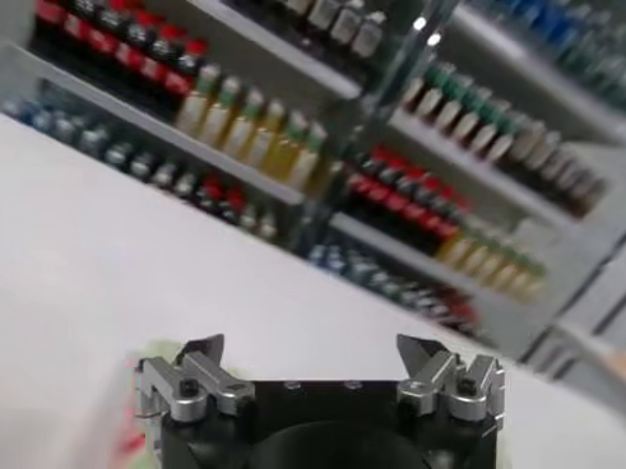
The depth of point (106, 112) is 136.5 centimetres.
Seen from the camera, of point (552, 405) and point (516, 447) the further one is point (552, 405).
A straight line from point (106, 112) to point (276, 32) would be 63.6 centimetres long.
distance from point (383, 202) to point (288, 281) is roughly 92.5 centimetres
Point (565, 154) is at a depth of 145.1 centimetres.
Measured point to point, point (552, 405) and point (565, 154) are 106.9 centimetres apart.
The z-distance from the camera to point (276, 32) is 118.0 centimetres.
